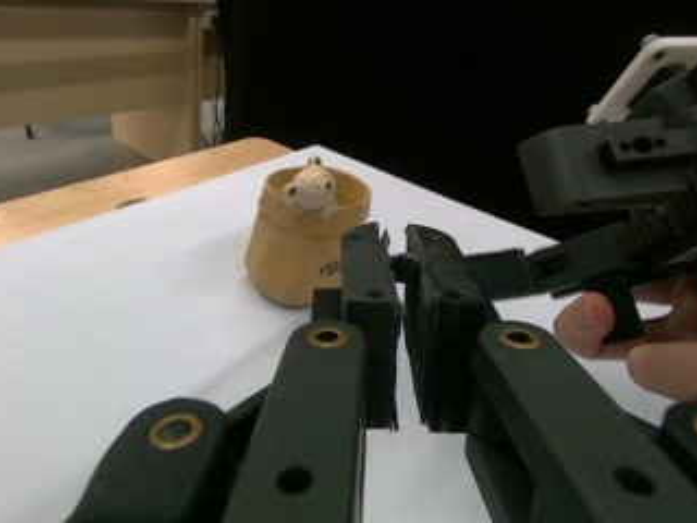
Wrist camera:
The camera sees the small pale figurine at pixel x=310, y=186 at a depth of 279 mm.
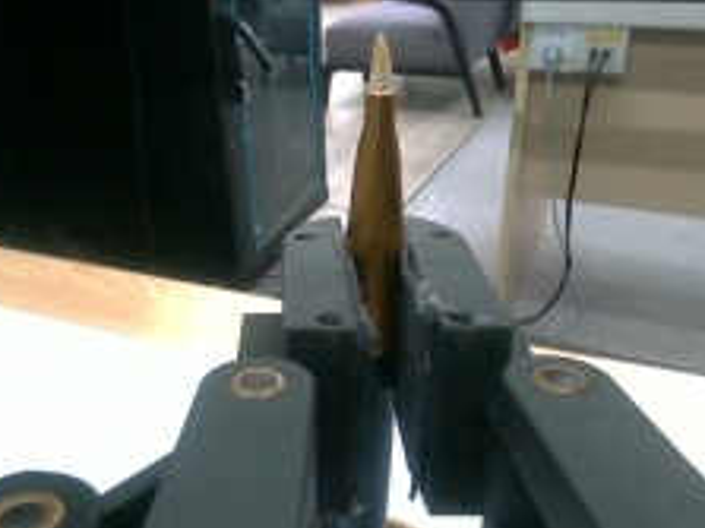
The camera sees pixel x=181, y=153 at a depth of 1449 mm.
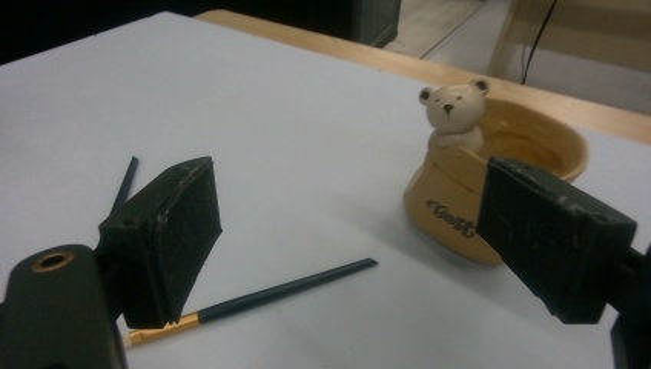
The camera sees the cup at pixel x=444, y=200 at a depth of 192 mm.
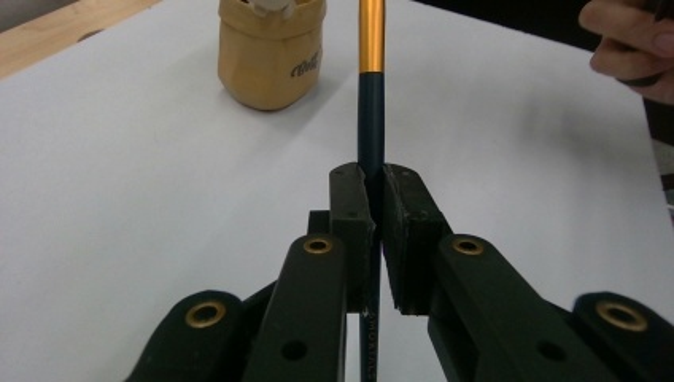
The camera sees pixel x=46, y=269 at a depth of 178 mm.
